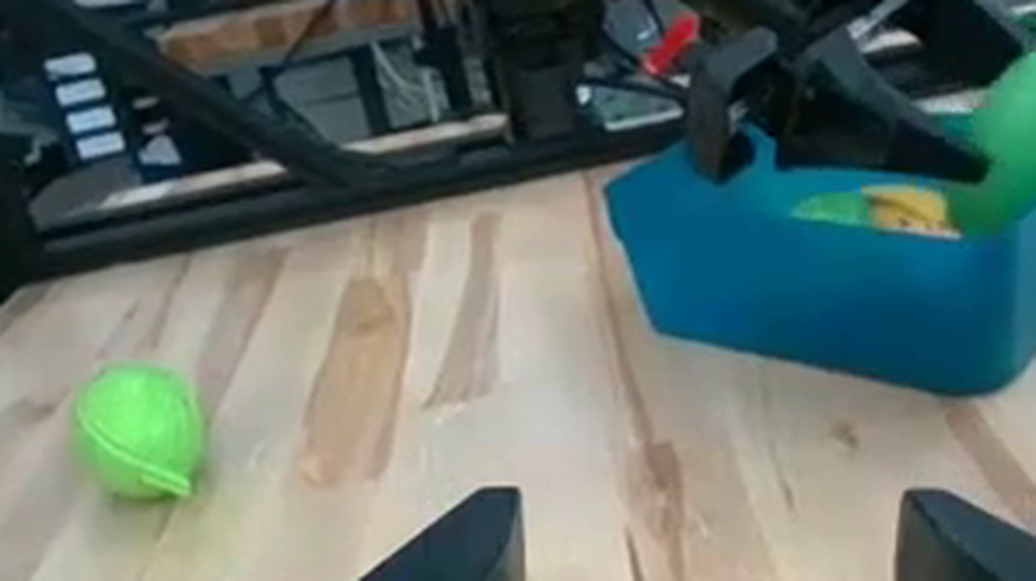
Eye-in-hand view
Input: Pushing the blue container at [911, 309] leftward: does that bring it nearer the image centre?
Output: Yes
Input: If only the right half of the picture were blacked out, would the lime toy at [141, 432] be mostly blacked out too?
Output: No
